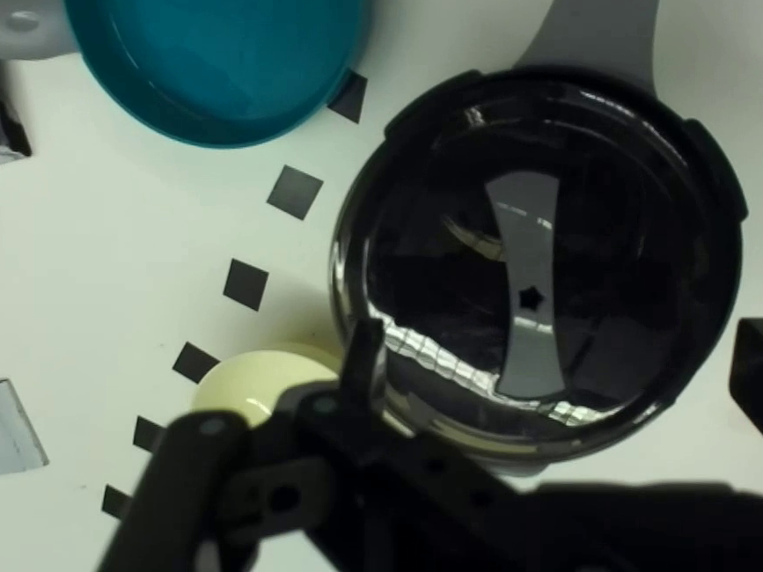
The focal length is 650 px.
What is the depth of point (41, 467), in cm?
34.3
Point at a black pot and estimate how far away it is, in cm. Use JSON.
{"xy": [605, 10], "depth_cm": 16.7}
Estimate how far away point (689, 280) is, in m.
0.172
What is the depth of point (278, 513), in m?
0.114
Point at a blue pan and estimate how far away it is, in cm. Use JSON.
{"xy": [217, 34], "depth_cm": 25.6}
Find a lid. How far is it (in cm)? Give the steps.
Position in the image: (445, 307)
Opposite edges: (355, 181), (716, 343)
Size in the image = sqrt((716 - 355)^2 + (343 - 181)^2) = 396 px
Actual size: about 10.8 cm
Distance = focal length * actual size / size in the image = 650 * 10.8 / 396 = 17.7 cm
